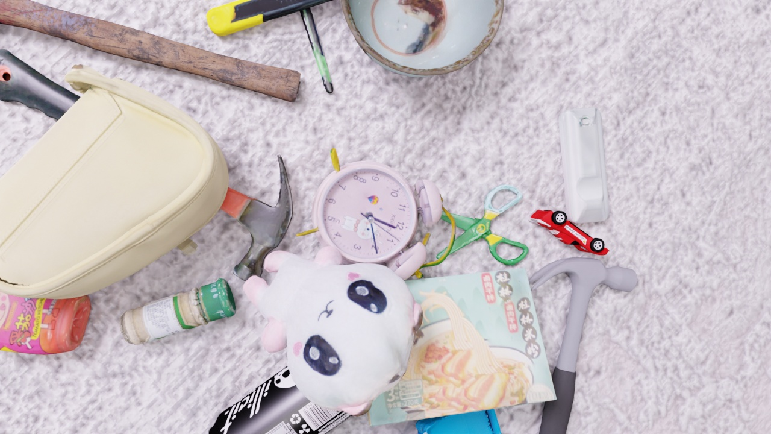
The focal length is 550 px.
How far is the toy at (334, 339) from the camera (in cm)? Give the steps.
Edges: (254, 305), (420, 305)
Real span: about 15.6 cm
Span in the image = 420 - 254 = 166 px
Distance = focal length * real span / span in the image = 550 * 15.6 / 166 = 51.7 cm
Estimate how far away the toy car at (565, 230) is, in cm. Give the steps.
Edges: (537, 210), (603, 255)
Real span: about 9.1 cm
Span in the image = sqrt((603 - 537)^2 + (255 - 210)^2) = 80 px
Distance = focal length * real span / span in the image = 550 * 9.1 / 80 = 62.6 cm
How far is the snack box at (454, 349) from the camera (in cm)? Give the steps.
Edges: (368, 412), (553, 386)
Real span: about 19.9 cm
Span in the image = sqrt((553 - 368)^2 + (412 - 386)^2) = 187 px
Distance = focal length * real span / span in the image = 550 * 19.9 / 187 = 58.5 cm
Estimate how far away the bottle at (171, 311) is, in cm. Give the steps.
Edges: (122, 332), (233, 294)
Real span: about 12.1 cm
Span in the image = sqrt((233 - 122)^2 + (332 - 294)^2) = 117 px
Distance = focal length * real span / span in the image = 550 * 12.1 / 117 = 56.9 cm
